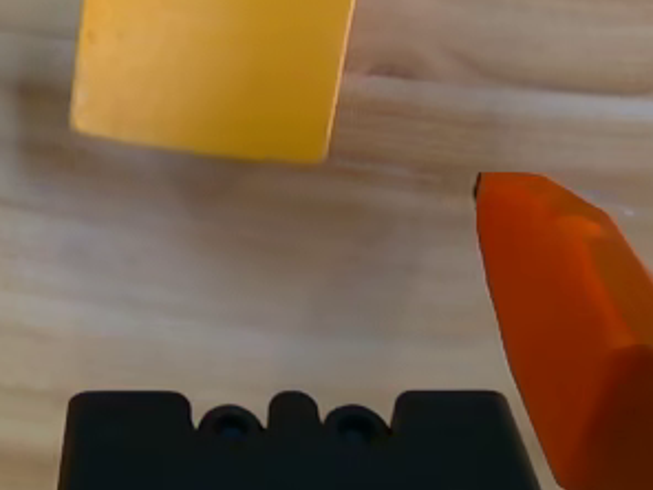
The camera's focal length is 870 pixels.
Is the gap between the camera and the yellow cube @ 217,20 smaller than 0.089 m? Reply YES or NO. NO
Does the gap between the lens and the surface at 126,332 exceed 0.088 m? Reply YES or NO. YES
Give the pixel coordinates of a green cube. not in view
How far off is the surface at 173,477 from whoever took this picture? approximately 0.075 m
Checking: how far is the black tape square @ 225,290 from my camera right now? not in the image
